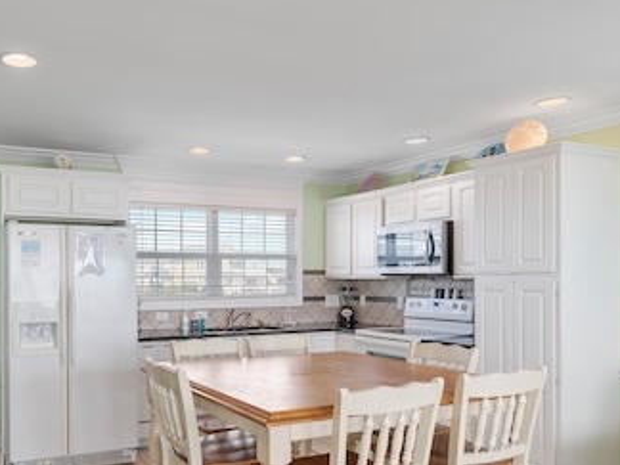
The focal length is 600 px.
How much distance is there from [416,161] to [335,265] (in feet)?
4.09

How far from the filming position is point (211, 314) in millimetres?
5466

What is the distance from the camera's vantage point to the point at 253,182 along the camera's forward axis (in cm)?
580

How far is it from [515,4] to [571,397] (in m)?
2.39

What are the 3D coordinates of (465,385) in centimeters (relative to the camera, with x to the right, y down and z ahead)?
(55, 57, 227)

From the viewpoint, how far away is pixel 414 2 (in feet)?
8.25

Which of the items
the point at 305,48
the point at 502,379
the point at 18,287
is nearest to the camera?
the point at 502,379

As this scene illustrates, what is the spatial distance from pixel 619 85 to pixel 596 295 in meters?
1.23

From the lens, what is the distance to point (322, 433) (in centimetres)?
218

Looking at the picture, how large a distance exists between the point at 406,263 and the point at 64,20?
3466 millimetres

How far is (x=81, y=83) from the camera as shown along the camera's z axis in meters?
3.15

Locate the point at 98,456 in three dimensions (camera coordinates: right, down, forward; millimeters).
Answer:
(-1541, 1636, 4043)

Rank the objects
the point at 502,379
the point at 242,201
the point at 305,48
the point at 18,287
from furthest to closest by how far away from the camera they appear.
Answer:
the point at 242,201
the point at 18,287
the point at 305,48
the point at 502,379

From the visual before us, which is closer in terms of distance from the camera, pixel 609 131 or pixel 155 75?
pixel 155 75

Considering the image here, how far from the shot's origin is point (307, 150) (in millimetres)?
5053

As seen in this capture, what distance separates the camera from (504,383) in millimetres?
2355

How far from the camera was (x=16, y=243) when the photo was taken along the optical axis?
383 centimetres

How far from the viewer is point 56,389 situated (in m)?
3.91

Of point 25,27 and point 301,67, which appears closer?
point 25,27

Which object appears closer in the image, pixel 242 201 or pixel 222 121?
pixel 222 121

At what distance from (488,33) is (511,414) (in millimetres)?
1619

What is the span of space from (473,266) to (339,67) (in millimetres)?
2111

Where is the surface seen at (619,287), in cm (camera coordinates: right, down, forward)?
(190, 37, 415)
